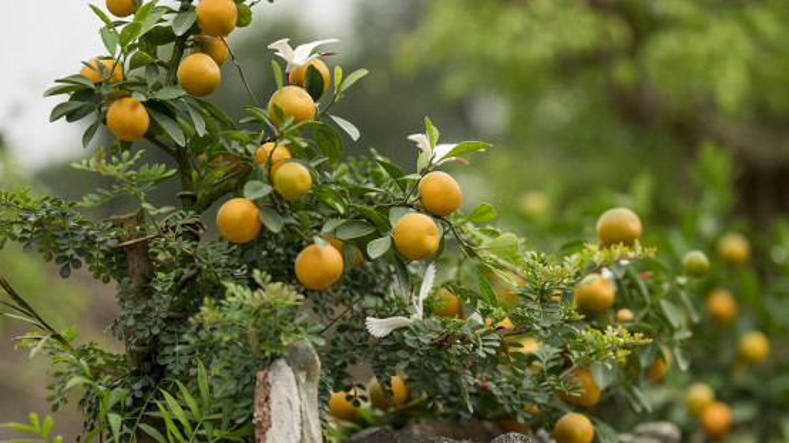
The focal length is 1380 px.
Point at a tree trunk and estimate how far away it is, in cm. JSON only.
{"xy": [138, 355], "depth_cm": 91.2}
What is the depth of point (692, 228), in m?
1.39
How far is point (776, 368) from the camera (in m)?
1.43
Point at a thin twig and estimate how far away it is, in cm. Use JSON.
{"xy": [241, 71], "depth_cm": 87.3}
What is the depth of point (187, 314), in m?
0.91
